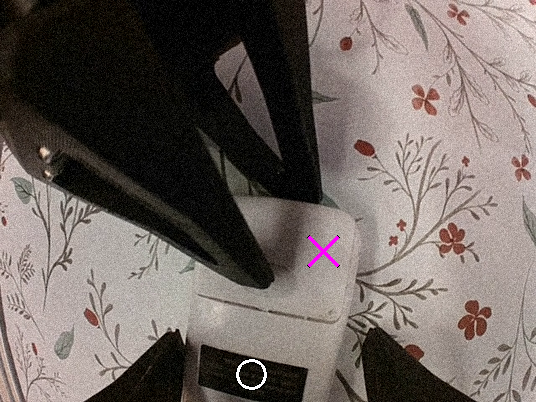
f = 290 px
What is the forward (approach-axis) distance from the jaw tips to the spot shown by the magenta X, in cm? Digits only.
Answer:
0.8
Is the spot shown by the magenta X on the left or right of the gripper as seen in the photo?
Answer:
right
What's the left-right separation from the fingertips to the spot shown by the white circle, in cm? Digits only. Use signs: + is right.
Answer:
-0.7
